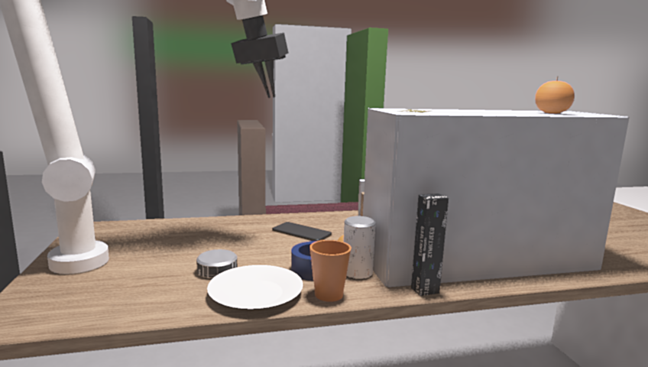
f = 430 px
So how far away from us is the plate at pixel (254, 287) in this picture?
863 mm.
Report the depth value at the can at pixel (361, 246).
897 mm.
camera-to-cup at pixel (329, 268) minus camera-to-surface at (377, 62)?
-1675 mm.
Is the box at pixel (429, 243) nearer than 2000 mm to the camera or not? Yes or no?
Yes.
